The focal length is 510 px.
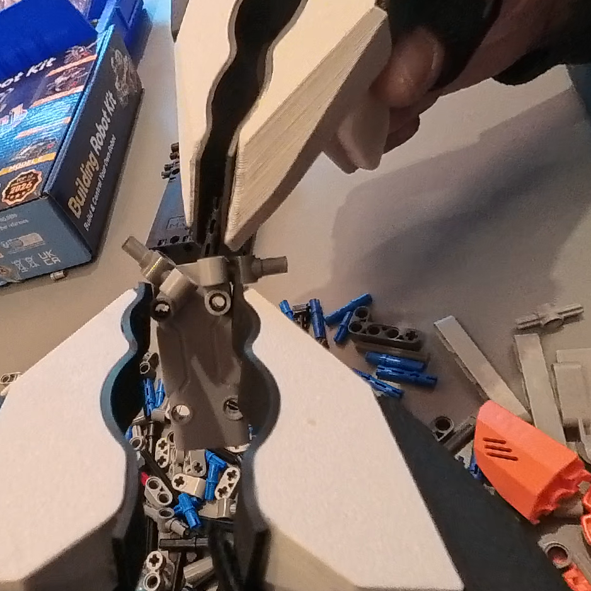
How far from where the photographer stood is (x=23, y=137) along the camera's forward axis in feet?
1.154

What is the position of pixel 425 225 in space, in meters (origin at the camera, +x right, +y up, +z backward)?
(0.060, 0.033, -0.282)

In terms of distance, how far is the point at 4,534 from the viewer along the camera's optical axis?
59 millimetres

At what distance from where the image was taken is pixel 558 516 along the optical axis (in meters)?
0.184

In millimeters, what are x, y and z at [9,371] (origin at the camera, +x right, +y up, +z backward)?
(-184, -48, -291)

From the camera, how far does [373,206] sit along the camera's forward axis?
0.986 feet

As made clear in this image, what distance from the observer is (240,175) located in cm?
13.1

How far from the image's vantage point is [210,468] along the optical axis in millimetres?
215

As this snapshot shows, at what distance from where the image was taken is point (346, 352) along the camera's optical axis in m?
0.244

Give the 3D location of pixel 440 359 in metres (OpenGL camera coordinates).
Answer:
(0.058, -0.029, -0.231)

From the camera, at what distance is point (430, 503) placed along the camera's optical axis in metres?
0.077

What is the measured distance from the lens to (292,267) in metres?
0.287
